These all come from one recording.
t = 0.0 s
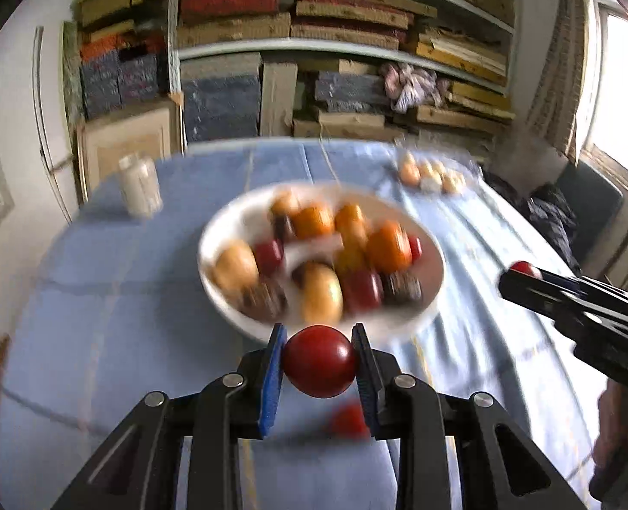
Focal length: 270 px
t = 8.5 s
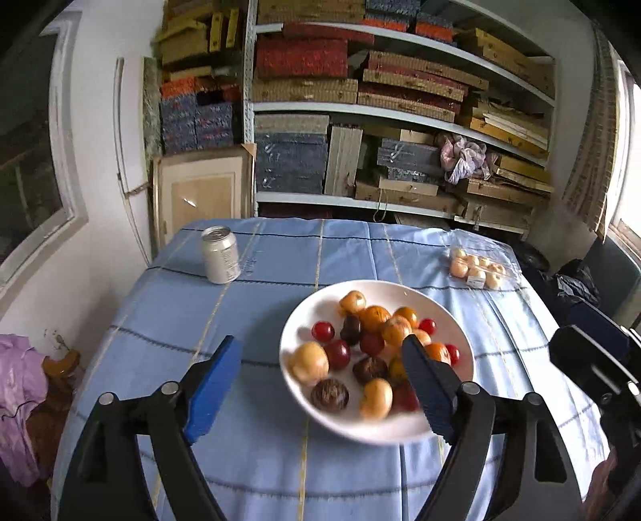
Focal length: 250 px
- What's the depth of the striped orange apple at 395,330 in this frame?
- 27.9cm
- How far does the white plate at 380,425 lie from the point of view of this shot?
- 22.6cm
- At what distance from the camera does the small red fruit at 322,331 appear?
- 30.9cm
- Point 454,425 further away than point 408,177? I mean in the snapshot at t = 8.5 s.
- No
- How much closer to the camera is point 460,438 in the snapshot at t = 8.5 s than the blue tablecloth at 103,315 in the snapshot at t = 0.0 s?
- 16.3cm
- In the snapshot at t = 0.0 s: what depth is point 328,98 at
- 113.4cm
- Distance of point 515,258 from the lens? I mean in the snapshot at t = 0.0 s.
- 32.2cm
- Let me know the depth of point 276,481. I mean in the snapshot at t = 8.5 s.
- 18.1cm
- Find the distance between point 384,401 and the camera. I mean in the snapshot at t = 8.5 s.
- 22.1cm
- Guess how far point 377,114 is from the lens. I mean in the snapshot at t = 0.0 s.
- 121.0cm
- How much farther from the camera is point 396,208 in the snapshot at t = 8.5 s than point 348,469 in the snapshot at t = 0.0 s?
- 116.1cm
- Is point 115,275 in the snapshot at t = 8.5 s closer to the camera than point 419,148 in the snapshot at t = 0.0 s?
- No
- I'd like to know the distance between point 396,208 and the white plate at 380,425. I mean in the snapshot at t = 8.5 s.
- 124.6cm
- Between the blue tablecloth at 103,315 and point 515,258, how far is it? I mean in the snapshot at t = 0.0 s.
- 55.2cm
